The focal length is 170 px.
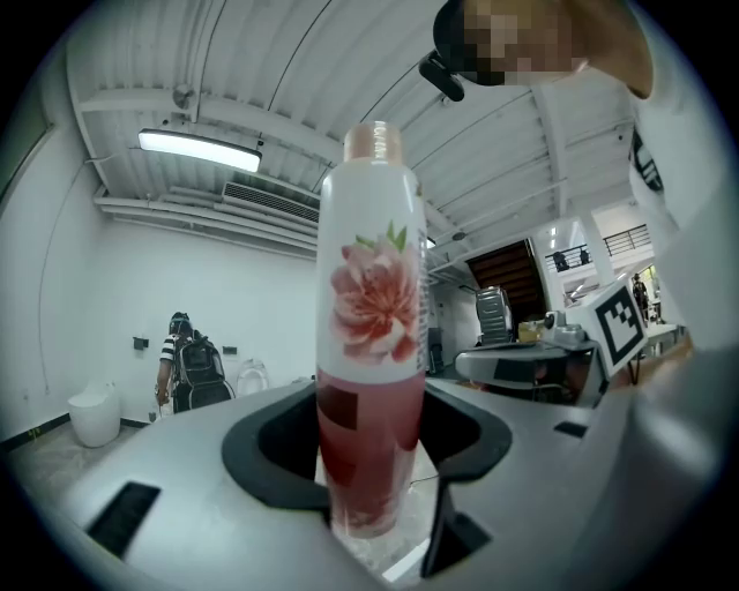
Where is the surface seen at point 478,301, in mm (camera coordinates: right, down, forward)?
(2228, 86, 3247)

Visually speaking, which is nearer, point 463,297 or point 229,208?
point 229,208

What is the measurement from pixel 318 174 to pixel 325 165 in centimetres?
16.2

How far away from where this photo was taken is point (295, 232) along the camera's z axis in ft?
7.502

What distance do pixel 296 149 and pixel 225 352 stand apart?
2539mm

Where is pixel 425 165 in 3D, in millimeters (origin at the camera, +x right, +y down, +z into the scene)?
(628, -1491, 1648)

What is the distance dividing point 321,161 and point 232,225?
1433 mm

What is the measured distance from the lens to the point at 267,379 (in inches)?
74.17

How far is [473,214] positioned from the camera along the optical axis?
7.931 feet

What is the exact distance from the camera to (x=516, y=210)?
2210 millimetres

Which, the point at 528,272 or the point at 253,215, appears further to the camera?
the point at 528,272

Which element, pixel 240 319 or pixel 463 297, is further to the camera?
pixel 463 297

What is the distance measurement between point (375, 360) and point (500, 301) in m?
3.813

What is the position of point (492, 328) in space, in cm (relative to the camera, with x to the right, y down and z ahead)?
(239.9, 60.3, 299.1)

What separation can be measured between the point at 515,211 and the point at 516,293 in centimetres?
230.4

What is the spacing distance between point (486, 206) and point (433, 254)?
1563mm

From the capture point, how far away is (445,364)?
4.633 meters

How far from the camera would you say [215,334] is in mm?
1820

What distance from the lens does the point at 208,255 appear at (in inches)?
75.34

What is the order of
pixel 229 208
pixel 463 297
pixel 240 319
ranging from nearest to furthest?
pixel 229 208 → pixel 240 319 → pixel 463 297

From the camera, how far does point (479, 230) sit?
2855 millimetres

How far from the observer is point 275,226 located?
2.110 metres

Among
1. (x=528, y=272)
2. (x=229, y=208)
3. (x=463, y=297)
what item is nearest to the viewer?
(x=229, y=208)
